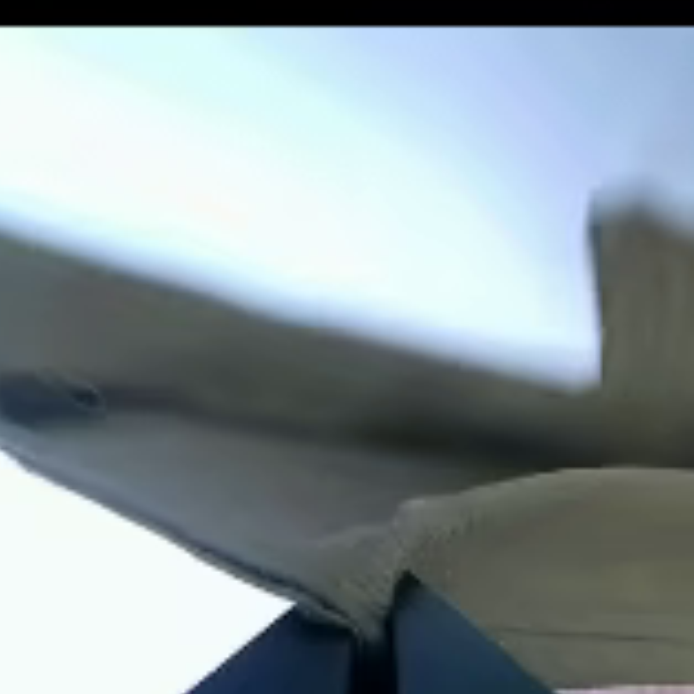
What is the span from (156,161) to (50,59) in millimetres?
62

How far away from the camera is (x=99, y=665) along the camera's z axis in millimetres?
450

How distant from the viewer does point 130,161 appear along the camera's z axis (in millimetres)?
472

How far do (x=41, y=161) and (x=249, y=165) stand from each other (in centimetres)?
8.9

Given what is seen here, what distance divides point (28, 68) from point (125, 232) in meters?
0.080

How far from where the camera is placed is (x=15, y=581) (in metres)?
0.437

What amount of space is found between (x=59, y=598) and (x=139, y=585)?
0.036 metres

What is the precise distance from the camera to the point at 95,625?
452mm

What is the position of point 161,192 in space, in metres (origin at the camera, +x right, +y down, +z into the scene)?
(-0.082, -0.068, 0.473)

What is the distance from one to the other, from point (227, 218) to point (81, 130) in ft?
0.239

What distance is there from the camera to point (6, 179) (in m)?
0.453

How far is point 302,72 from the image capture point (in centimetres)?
48.5

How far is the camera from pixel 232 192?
0.477 m

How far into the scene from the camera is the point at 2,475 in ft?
1.445

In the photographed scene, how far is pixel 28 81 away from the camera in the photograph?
18.28 inches

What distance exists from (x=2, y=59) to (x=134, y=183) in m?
0.075

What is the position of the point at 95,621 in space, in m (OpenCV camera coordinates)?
(-0.109, 0.118, 0.452)

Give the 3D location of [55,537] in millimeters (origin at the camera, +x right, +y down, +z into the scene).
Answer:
(-124, 81, 448)
